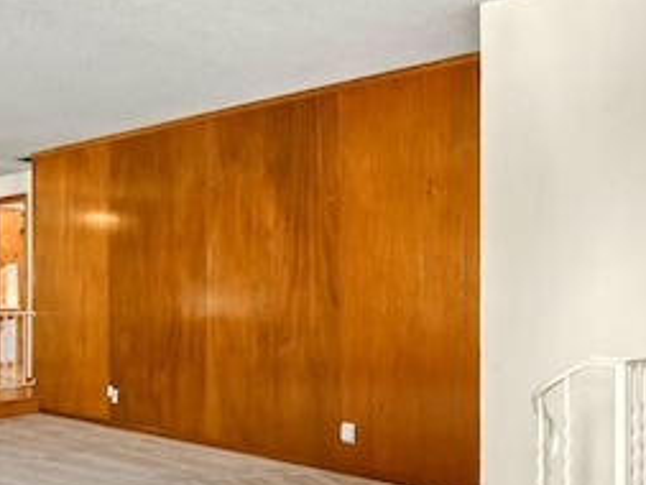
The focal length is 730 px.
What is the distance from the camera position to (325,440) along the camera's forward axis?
4.57 metres

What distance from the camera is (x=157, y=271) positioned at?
18.4 ft

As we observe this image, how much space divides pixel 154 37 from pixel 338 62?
1.06m

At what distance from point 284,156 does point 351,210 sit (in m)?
0.66

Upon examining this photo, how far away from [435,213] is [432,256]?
24cm

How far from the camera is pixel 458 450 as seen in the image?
4.02 m

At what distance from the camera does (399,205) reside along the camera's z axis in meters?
4.32

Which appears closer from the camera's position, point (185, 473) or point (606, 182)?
point (606, 182)

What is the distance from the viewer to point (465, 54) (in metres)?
4.10

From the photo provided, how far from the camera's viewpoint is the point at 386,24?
363cm

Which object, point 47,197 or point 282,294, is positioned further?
point 47,197

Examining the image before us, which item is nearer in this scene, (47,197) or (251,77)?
(251,77)

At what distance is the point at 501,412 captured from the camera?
328cm

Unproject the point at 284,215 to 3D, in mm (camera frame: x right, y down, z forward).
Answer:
(-273, -166, 4850)

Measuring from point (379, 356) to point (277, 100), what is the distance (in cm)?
182

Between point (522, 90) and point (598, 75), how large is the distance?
1.01ft

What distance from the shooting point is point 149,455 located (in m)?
4.87

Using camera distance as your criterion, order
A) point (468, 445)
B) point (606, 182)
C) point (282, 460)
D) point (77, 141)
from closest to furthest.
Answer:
1. point (606, 182)
2. point (468, 445)
3. point (282, 460)
4. point (77, 141)

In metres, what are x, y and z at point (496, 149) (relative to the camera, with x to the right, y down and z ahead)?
(0.74, -0.40, 3.37)

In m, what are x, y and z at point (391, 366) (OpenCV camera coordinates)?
(0.38, 0.73, 4.29)

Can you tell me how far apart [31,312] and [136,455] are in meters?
2.49

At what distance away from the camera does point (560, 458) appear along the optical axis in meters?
3.08

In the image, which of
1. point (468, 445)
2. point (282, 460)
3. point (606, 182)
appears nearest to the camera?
point (606, 182)
